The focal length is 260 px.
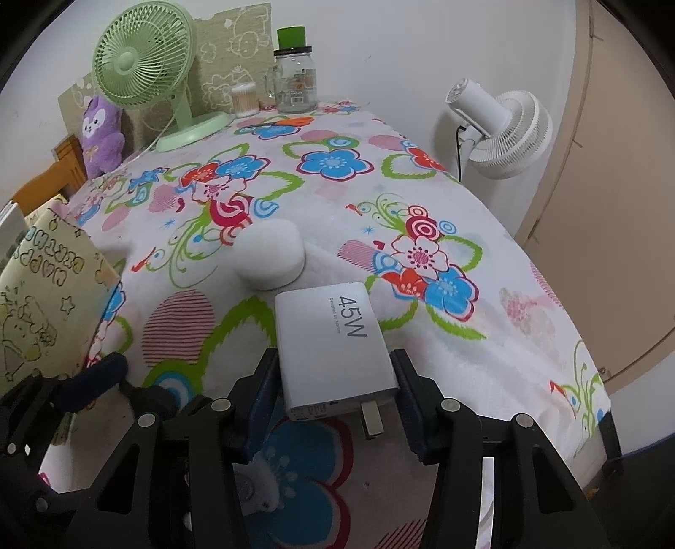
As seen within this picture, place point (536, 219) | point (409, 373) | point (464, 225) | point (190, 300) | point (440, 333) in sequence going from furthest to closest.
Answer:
point (536, 219), point (464, 225), point (190, 300), point (440, 333), point (409, 373)

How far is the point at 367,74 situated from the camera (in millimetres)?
473

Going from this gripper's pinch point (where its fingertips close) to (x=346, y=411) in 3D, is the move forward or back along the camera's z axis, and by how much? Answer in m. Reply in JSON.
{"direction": "back", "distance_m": 0.032}

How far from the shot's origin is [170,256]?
0.182 m

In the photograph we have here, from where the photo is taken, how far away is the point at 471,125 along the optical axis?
48.2 centimetres

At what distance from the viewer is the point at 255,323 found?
143mm

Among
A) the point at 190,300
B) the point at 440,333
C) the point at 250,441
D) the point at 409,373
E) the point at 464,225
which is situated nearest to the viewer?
the point at 250,441

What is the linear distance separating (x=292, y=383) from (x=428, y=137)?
2.606 ft

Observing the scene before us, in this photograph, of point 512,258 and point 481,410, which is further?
point 512,258

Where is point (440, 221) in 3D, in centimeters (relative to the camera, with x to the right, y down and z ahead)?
(8.6, -5.5, 19.4)

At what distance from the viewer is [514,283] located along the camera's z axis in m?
0.154

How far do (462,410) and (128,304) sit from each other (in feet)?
0.715

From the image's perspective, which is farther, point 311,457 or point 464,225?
point 464,225

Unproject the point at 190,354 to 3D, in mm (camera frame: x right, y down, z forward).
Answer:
(-84, 38, 131)

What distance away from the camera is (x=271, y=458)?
0.098 meters

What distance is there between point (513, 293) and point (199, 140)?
1.681 feet

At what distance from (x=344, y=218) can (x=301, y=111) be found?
0.363 metres

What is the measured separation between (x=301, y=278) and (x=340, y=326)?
0.204 ft

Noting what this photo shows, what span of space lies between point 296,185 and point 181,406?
0.676ft

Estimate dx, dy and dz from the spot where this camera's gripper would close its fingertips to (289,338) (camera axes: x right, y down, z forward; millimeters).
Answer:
(-20, -16, -24)

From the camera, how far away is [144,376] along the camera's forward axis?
0.121 metres

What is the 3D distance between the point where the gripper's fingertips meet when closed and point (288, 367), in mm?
38

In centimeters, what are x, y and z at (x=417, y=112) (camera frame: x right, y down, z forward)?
(22.8, -49.2, 57.6)

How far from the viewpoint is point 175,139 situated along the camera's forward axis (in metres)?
0.358

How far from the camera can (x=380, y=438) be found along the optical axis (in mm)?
104

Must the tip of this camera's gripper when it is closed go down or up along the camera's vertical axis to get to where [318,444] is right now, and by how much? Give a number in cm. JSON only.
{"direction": "down", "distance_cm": 3.4}

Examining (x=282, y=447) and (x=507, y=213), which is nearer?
(x=282, y=447)
